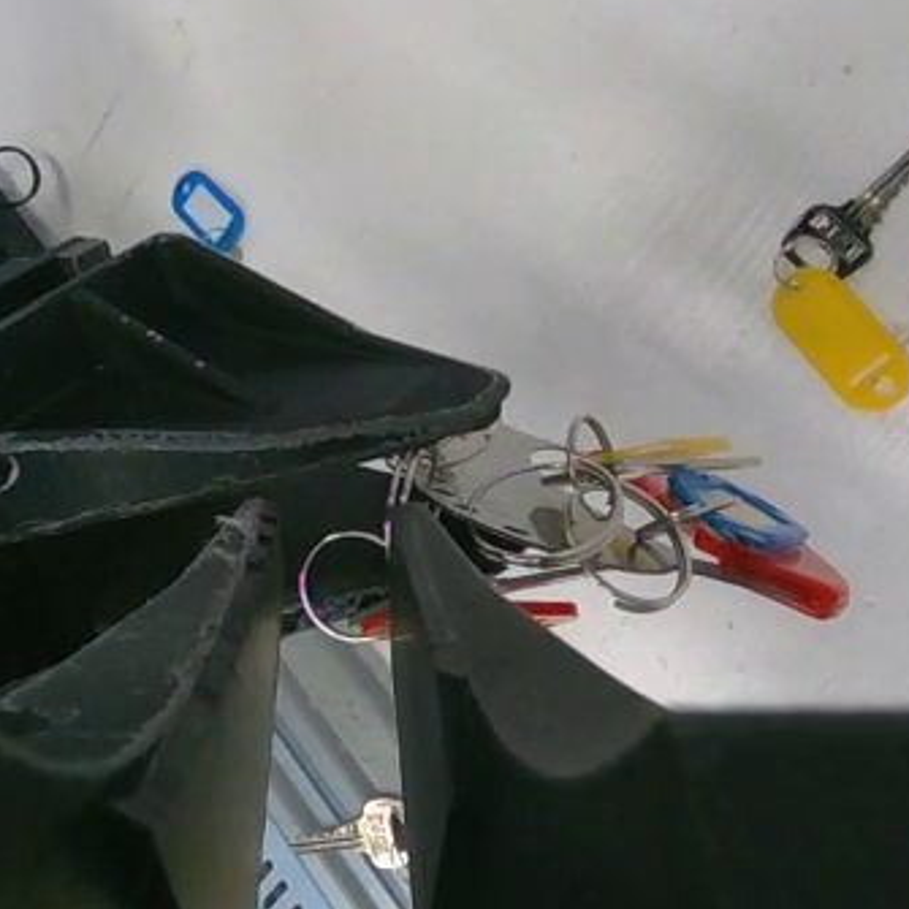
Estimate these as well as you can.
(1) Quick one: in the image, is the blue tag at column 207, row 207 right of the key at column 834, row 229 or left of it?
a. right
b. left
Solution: b
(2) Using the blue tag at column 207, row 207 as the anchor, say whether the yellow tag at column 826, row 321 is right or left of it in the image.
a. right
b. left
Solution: a
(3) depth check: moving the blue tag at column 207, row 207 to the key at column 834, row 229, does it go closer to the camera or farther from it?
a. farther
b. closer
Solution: b
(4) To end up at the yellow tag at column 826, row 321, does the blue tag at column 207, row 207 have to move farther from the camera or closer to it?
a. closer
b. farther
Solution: a
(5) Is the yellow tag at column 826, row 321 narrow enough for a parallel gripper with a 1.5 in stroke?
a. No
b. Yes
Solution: b
